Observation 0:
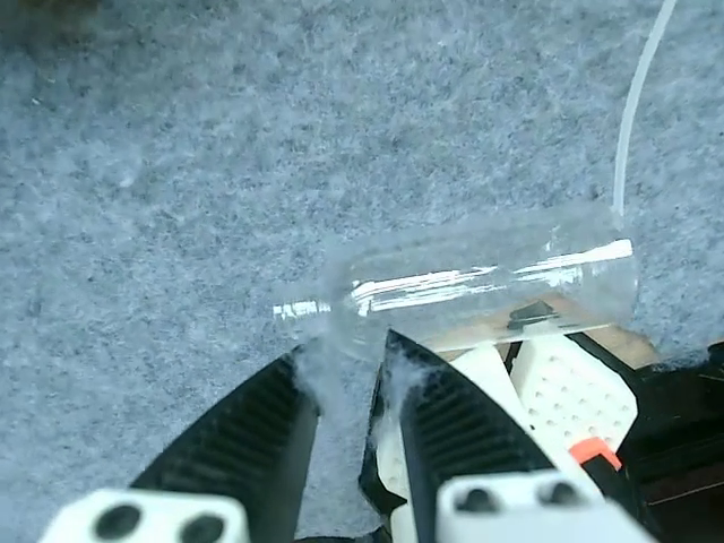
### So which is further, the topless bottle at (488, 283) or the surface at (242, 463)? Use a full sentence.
Measured from the camera, the farther of the topless bottle at (488, 283) and the surface at (242, 463) is the topless bottle at (488, 283).

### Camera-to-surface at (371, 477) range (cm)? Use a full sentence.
The camera sees the surface at (371, 477) at a depth of 23.7 cm.

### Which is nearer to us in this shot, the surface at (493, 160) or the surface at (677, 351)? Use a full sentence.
Depth-wise, of the surface at (493, 160) and the surface at (677, 351), the nearer is the surface at (493, 160).

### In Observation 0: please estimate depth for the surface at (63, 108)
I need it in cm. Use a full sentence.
The surface at (63, 108) appears at a camera distance of 16.2 cm.

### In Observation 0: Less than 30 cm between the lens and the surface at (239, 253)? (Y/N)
Y.

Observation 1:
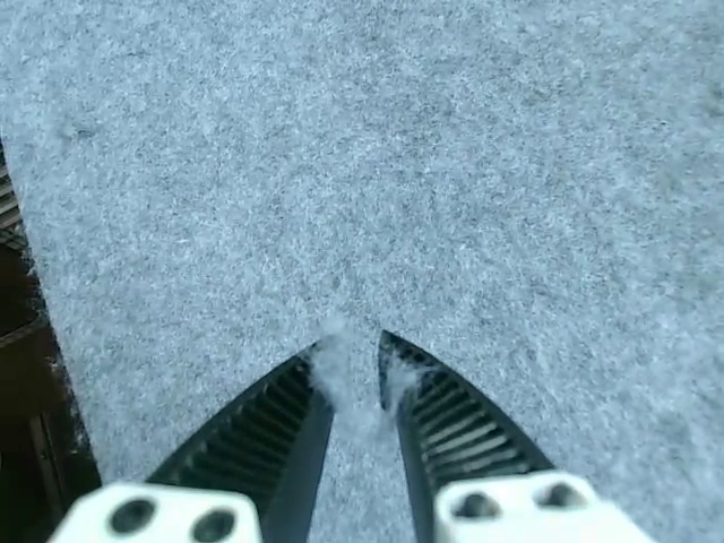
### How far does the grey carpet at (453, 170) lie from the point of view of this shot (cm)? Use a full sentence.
The distance between the lens and the grey carpet at (453, 170) is 19.6 cm.

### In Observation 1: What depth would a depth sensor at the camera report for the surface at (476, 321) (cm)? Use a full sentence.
The surface at (476, 321) has a depth from the camera of 17.7 cm.

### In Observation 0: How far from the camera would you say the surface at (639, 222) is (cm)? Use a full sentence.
The estimated depth of the surface at (639, 222) from the camera is 18.2 cm.

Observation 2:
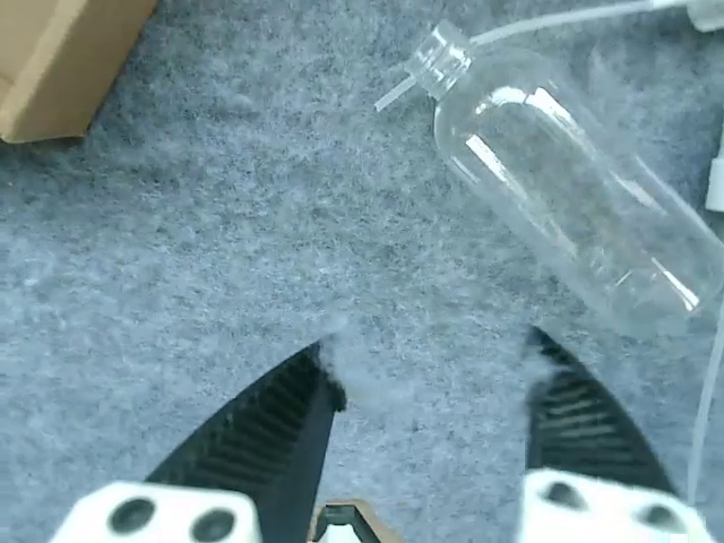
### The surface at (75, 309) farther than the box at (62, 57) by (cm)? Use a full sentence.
The depth of the surface at (75, 309) exceeds that of the box at (62, 57) by 5.2 cm.

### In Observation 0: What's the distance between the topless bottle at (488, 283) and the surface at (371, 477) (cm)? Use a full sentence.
The straight-line distance between the topless bottle at (488, 283) and the surface at (371, 477) is 11.1 cm.

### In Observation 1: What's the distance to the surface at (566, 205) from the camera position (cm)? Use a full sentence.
The distance between the lens and the surface at (566, 205) is 18.5 cm.

